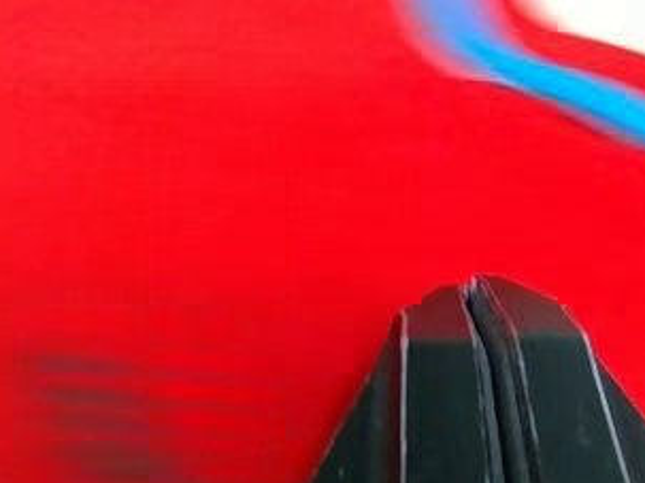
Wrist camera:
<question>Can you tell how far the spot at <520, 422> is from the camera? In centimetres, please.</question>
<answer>Its depth is about 6.3 centimetres.</answer>
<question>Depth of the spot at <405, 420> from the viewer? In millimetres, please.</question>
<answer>About 64 millimetres.</answer>
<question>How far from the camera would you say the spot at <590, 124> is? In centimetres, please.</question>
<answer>The depth is 12.4 centimetres.</answer>
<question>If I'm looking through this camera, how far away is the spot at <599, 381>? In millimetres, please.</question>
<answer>Around 66 millimetres.</answer>
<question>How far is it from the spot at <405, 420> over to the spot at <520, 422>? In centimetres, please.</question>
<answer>approx 0.9 centimetres</answer>
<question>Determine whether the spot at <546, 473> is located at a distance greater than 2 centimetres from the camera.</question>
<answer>yes</answer>
